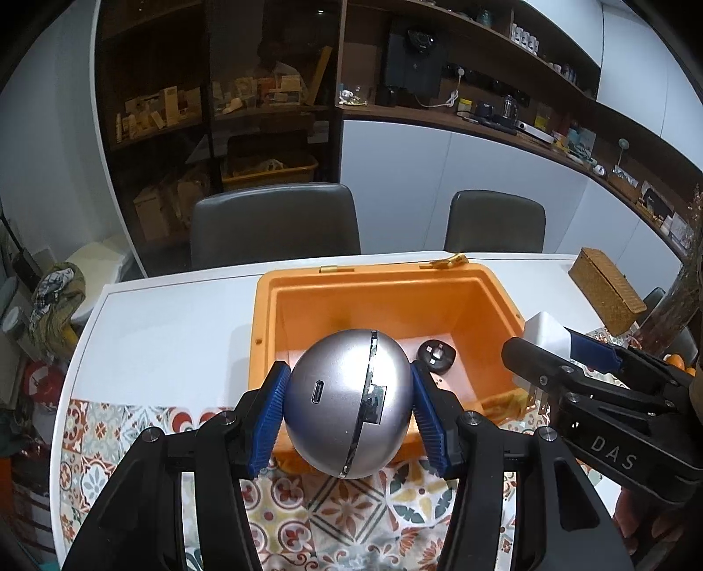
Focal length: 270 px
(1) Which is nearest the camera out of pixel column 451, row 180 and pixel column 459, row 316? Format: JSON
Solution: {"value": "pixel column 459, row 316"}
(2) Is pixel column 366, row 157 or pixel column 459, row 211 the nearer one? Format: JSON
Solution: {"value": "pixel column 459, row 211"}
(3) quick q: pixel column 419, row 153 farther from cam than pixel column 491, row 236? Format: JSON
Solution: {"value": true}
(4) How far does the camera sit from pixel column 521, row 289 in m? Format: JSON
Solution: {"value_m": 0.533}
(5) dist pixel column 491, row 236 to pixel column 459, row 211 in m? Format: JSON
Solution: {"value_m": 0.133}
